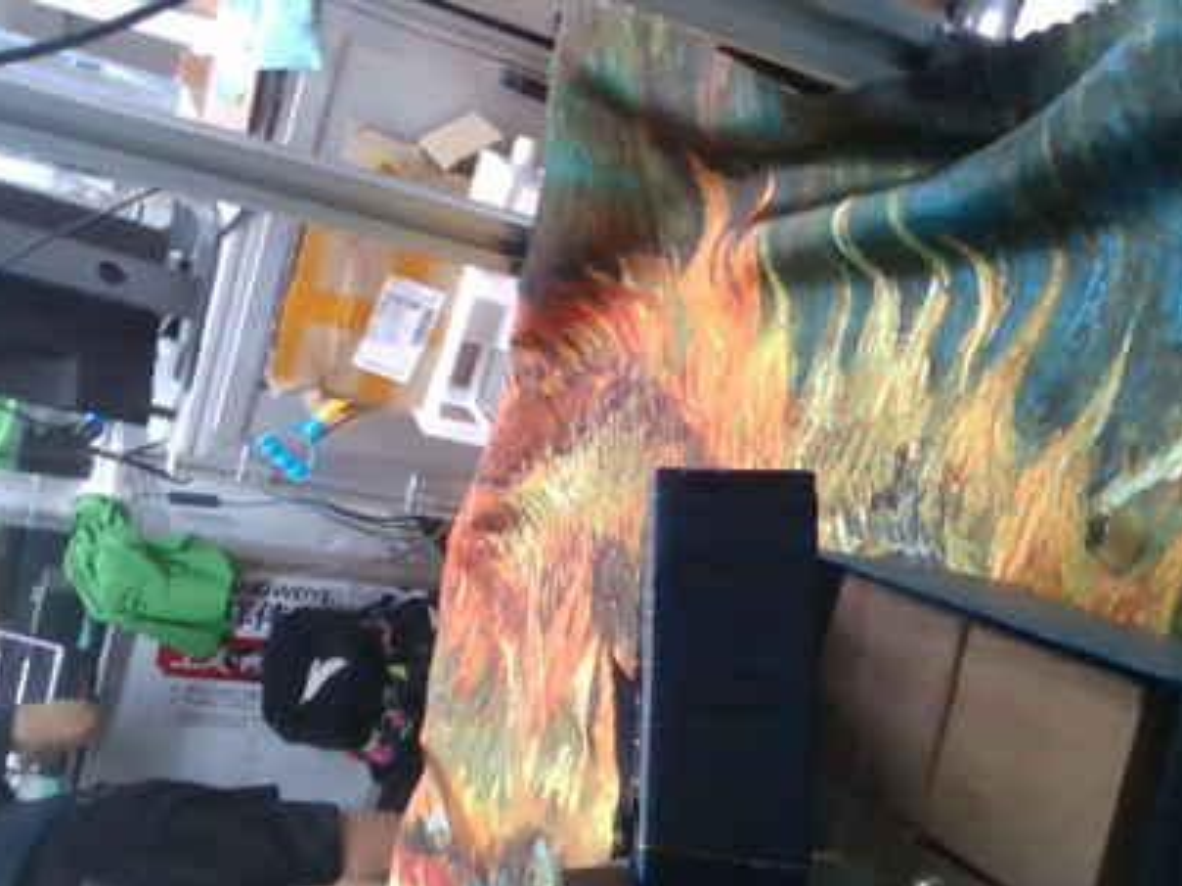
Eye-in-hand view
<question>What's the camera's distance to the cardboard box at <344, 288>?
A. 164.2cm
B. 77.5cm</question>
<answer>A</answer>
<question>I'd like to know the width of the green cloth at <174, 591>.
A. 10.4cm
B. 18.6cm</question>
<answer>B</answer>
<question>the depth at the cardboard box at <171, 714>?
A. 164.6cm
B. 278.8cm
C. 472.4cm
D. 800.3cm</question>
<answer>B</answer>
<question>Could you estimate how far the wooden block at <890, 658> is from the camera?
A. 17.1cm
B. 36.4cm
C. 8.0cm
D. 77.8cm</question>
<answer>B</answer>
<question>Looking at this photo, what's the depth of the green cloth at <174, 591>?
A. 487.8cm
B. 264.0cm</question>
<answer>B</answer>
